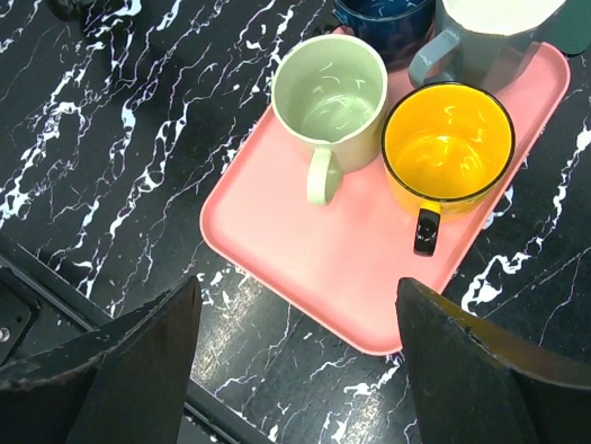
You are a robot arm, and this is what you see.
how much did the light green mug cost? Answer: i can't tell its price from a photo.
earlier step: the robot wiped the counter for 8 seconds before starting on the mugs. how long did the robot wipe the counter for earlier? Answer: 8 seconds
What distance separates the pink tray seen at (321, 272) from the camera? (in meters) Answer: 0.386 meters
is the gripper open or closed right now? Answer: the gripper is open, with a gap between its two black fingers.
Is the point at (148, 76) at a shallower depth than the point at (460, 60)? Answer yes or no. Answer: no
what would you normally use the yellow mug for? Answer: drinking coffee or tea
Can you see whether the point at (83, 42) or the point at (239, 348) is farther from the camera? Answer: the point at (83, 42)
